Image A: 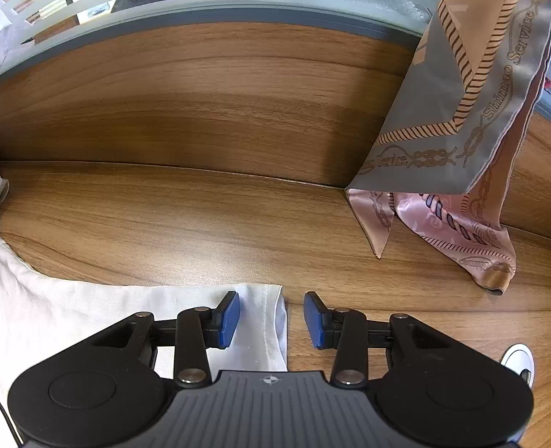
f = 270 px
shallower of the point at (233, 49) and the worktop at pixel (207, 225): The point at (233, 49)
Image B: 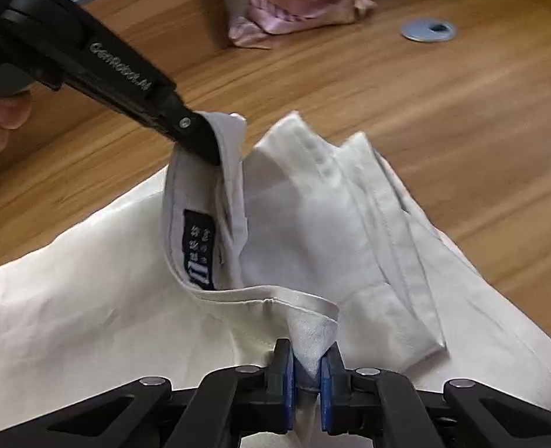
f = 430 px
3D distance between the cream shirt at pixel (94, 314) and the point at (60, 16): 0.168 m
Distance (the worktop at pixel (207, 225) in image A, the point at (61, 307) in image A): 0.131 m
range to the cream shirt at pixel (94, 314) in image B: 0.239 m
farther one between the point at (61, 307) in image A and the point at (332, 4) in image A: The point at (61, 307) in image A
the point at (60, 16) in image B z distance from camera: 0.132 m
